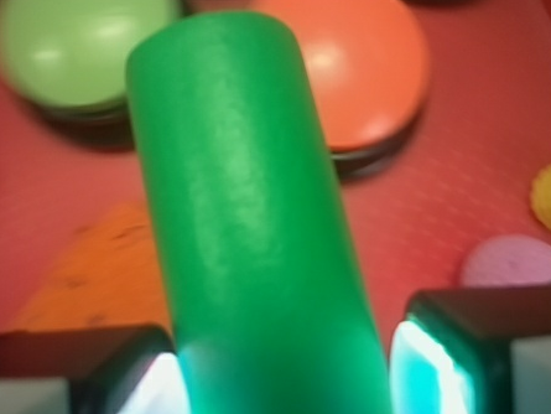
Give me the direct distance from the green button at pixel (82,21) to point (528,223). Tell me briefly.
Close to 210 millimetres.

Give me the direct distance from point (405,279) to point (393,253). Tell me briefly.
Close to 13 millimetres.

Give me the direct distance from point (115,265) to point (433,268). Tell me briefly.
Close to 136 millimetres.

